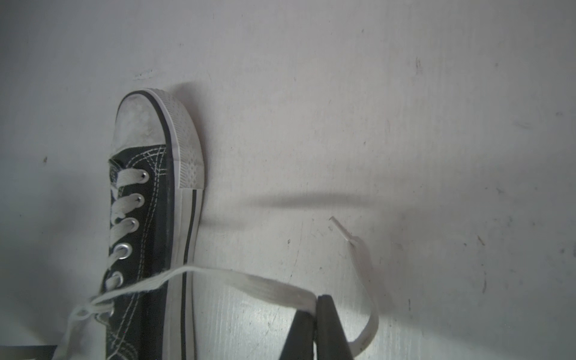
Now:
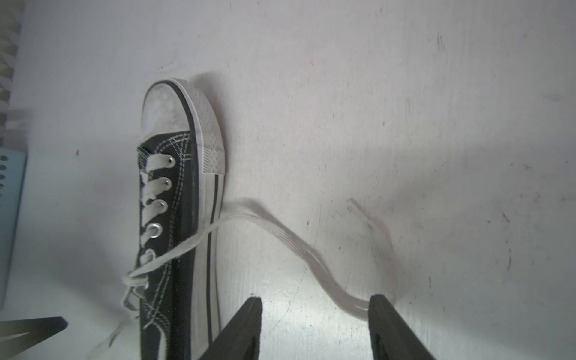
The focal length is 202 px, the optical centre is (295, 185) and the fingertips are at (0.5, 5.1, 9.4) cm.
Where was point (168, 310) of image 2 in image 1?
[135, 339]
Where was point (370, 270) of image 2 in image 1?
[350, 291]
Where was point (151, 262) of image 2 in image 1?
[117, 289]
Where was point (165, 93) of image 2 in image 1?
[140, 104]
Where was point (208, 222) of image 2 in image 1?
[184, 241]
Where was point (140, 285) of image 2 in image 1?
[104, 311]
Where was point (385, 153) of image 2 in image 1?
[365, 172]
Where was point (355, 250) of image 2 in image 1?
[336, 270]
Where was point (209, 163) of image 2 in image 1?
[186, 178]
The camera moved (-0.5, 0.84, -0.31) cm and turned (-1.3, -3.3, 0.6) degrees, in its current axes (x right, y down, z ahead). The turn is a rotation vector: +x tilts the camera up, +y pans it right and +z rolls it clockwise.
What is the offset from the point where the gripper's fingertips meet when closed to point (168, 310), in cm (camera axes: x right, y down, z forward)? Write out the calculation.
In image 1: (135, 339)
Lens distortion: small, but non-square pixels can throw off triangulation
Depth ≈ 14.7 cm
Right of the camera ≈ -9.4 cm
Down from the camera ≈ 8.5 cm
From the fingertips = (right, down, depth) - fingertips = (-9.4, 8.5, 14.7) - (0.5, 5.1, 9.4) = (-9.9, 3.4, 5.3) cm
Between the fingers? no
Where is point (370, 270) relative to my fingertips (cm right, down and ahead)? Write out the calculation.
In image 1: (350, 291)
Lens distortion: small
Without the rotation = (350, 291) rotated by (1.3, 3.3, -0.6) degrees = (363, 286)
Parallax in y = 286 - 270 = 16 px
Pixels from centre = 286 - 185 = 101 px
Depth = (focal length × move down - pixels from centre × move ahead) / parallax = (202 × 0.84 - 101 × (-0.31)) / 16 = (169.68 - (-31.31)) / 16 = 200.99 / 16 = 12.6 cm
Right of the camera ≈ 4.6 cm
Down from the camera ≈ 4.9 cm
From the fingertips = (right, down, depth) - fingertips = (4.6, 4.9, 12.6) - (0.5, 5.1, 9.4) = (4.1, -0.2, 3.2) cm
Between the fingers? no
